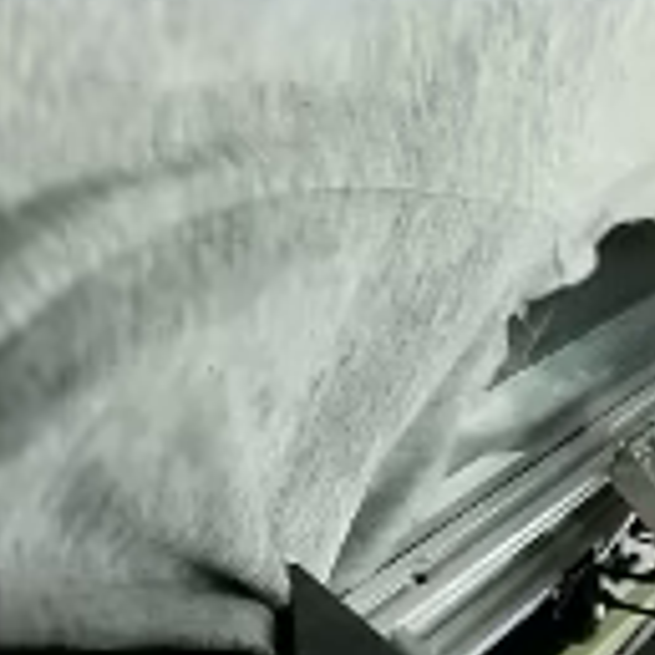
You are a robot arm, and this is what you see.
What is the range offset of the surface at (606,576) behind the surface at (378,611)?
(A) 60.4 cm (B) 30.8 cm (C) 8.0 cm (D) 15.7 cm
(B) 30.8 cm

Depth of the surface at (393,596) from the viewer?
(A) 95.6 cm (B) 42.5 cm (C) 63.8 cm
(B) 42.5 cm

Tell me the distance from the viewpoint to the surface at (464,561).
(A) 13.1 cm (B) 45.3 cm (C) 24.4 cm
(B) 45.3 cm

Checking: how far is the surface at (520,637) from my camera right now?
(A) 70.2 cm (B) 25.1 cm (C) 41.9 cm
(A) 70.2 cm

